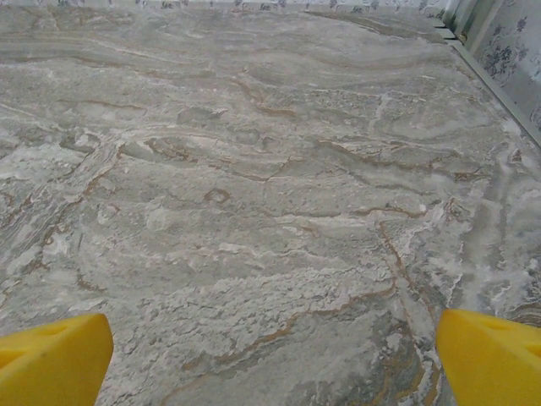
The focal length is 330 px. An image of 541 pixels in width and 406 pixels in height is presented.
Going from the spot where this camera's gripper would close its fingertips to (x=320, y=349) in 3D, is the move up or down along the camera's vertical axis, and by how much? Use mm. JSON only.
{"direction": "down", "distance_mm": 30}

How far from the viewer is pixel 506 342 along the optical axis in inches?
2.75

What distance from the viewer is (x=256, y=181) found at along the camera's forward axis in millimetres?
206

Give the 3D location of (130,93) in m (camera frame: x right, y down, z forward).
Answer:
(-0.110, -0.086, 0.255)

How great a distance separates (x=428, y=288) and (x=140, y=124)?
0.690 feet

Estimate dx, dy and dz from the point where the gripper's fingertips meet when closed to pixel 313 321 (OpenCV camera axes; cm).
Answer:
(1.8, 2.0, 6.1)

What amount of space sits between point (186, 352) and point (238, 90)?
19.9 centimetres

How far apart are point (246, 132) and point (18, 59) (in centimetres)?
21.3

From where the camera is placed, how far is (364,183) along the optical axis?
0.691 ft

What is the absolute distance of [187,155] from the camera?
0.713ft

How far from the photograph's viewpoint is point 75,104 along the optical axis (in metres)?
0.24

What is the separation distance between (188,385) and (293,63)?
26.4 centimetres

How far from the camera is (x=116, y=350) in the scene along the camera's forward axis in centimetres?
14.1

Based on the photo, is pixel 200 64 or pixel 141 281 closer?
pixel 141 281

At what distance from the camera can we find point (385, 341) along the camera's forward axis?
15.0 centimetres

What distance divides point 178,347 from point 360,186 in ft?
0.45

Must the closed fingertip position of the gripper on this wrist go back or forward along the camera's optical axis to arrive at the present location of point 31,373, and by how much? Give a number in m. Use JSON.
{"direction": "back", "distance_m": 0.029}

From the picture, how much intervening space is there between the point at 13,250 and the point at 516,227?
0.28m

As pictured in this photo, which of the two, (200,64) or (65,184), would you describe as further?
(200,64)

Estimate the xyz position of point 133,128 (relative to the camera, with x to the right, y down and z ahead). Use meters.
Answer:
(-0.097, -0.052, 0.230)

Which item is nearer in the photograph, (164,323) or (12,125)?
(164,323)

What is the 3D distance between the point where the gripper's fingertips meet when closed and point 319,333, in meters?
0.07

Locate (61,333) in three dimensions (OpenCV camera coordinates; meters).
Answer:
(-0.050, 0.031, 0.078)

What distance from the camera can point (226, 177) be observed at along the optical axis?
0.21 metres

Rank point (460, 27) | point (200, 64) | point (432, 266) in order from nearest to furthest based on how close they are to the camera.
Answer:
point (432, 266) → point (200, 64) → point (460, 27)

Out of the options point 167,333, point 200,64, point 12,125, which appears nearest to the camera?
point 167,333

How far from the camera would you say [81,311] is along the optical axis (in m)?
0.15
